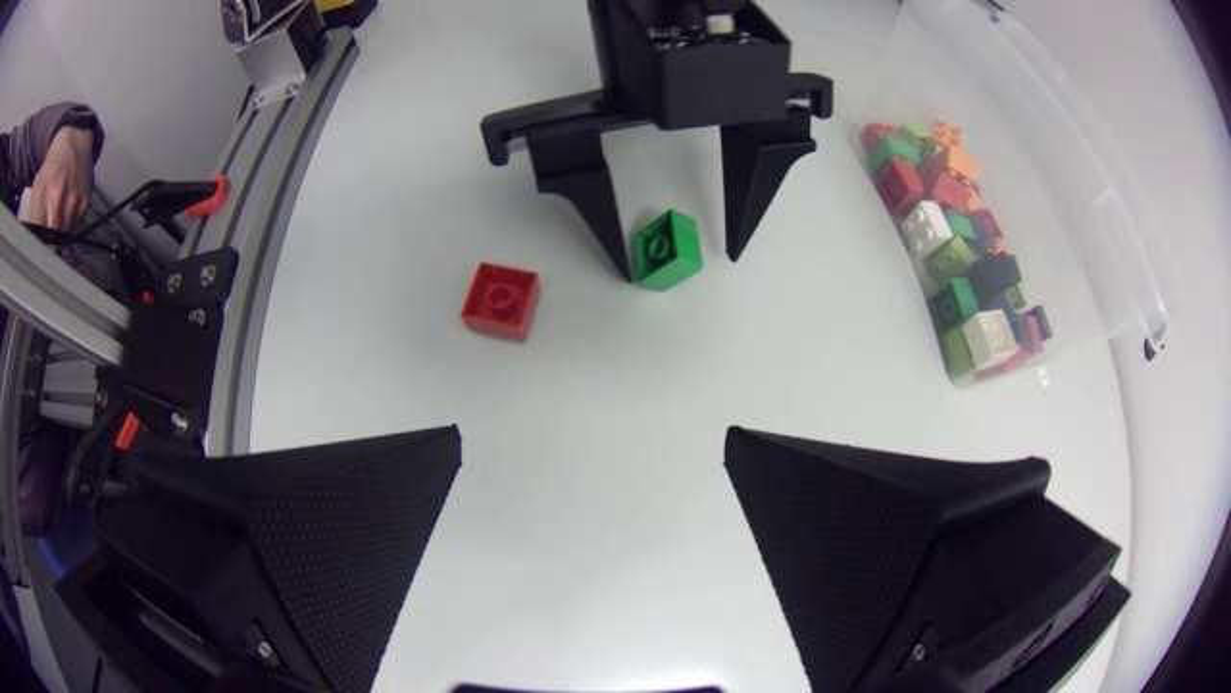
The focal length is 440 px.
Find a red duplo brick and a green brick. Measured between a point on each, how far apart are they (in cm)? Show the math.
Red duplo brick: pixel (497, 308), depth ≈ 21.4 cm
Green brick: pixel (668, 262), depth ≈ 22.0 cm
Gap across the image ≈ 8.9 cm
Depth gap = 22.0 - 21.4 = 0.6 cm
Straight-line distance = √(gap across the image² + depth gap²) = √(8.9² + 0.6²) = 8.9 cm
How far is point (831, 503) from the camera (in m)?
0.06
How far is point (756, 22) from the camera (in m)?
0.11
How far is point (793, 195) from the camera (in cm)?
28.0
